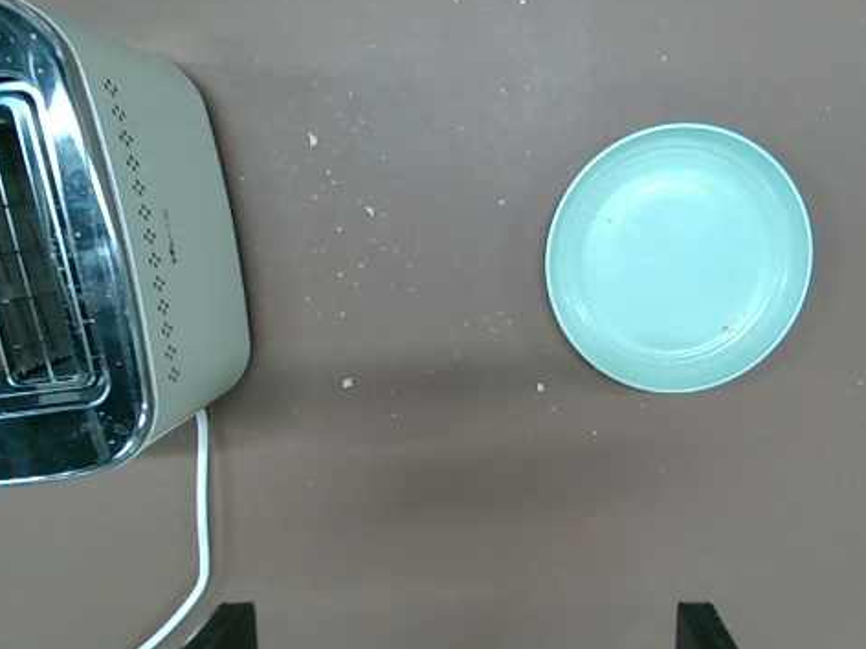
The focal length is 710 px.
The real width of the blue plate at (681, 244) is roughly 8 in.
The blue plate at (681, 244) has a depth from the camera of 21 in.
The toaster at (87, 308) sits 14 in from the camera.
